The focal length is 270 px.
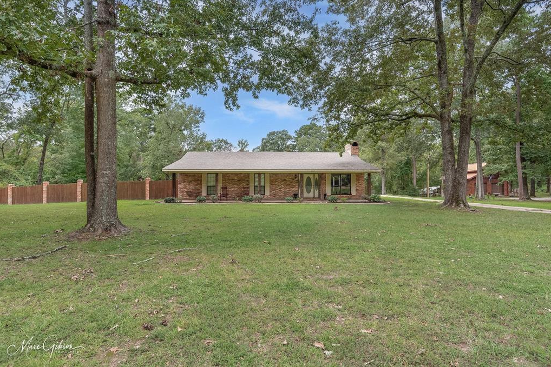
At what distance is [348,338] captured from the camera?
2.31 m

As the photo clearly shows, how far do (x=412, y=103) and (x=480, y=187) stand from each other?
1297 centimetres

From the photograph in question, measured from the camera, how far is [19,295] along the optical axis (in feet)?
10.2

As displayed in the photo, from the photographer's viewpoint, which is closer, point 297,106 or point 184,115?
point 297,106

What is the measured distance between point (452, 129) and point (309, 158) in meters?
9.44

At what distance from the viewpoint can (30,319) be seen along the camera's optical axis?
2.59 meters

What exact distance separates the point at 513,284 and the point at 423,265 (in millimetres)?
1071

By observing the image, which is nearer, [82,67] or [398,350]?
[398,350]

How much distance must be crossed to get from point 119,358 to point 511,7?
16.4 meters

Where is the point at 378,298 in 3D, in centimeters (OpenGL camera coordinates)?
(119, -133, -307)

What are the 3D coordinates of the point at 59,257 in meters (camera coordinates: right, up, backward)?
(-3.79, -1.29, -4.65)

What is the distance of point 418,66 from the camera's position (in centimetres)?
1470

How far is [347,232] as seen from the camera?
697 cm

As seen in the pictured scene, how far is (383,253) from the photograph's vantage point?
16.1ft

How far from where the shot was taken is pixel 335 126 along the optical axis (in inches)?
549

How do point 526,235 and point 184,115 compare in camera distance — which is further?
point 184,115

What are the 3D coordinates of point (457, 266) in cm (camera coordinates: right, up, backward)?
(287, -131, -420)

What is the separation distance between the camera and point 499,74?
54.2ft

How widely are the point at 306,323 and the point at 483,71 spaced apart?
56.5ft

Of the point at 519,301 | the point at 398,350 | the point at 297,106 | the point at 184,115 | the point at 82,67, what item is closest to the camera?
the point at 398,350

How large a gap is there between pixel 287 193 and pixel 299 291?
15.4 metres

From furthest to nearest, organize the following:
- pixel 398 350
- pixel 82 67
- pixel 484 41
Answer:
pixel 484 41 > pixel 82 67 > pixel 398 350

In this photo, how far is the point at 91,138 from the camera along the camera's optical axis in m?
7.10
